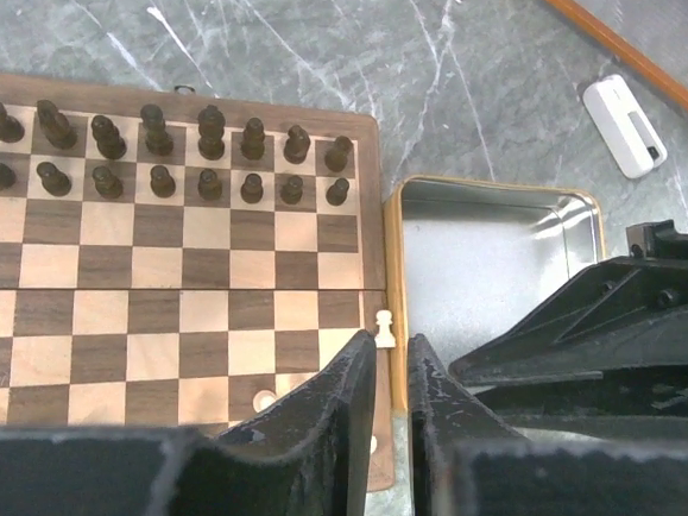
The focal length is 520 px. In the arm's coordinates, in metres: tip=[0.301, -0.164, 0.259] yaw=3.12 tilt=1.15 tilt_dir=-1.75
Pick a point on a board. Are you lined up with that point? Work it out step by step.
Board: at (145, 309)
Spot straight below the gripper: (295, 374)
Gap right in the image ≈ -0.099 m
Gap up in the image ≈ 0.039 m
Image right, in the arm's axes = (cos(yaw), sin(yaw)) = (cos(3.12), sin(3.12)) = (-1.000, 0.022)
Image up, in the arm's axes = (-sin(yaw), cos(yaw)) = (-0.022, -1.000)
Move = gap right * image right + gap up * image up = -0.099 * (-1.000, 0.022) + 0.039 * (-0.022, -1.000) = (0.098, -0.041) m
Goal = tip + move = (0.301, -0.164) + (0.098, -0.041) = (0.399, -0.205) m
Distance to move = sqrt(0.098^2 + (-0.041)^2) = 0.106 m
Lined up (within 0.02 m)? 0.106 >= 0.02, so no
